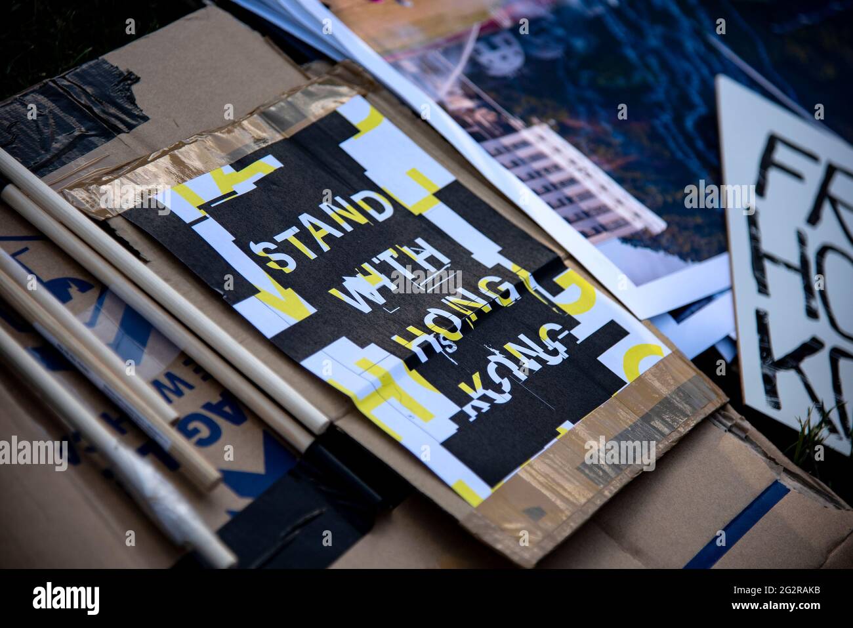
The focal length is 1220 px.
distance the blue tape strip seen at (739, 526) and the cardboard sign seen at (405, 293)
0.290 meters.
